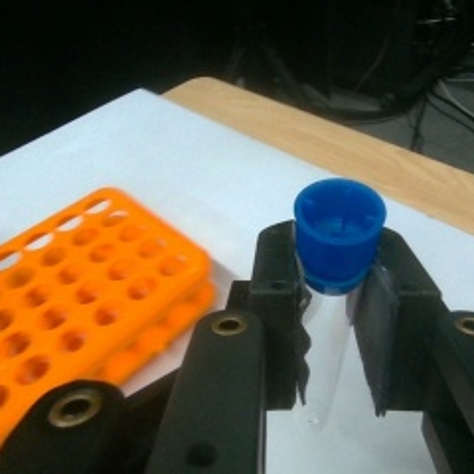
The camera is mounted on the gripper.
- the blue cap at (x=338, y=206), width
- Approx. 1.3 centimetres
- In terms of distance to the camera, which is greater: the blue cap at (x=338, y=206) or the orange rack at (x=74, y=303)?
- The orange rack
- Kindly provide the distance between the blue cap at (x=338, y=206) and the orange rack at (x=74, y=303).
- Approx. 22.0 centimetres
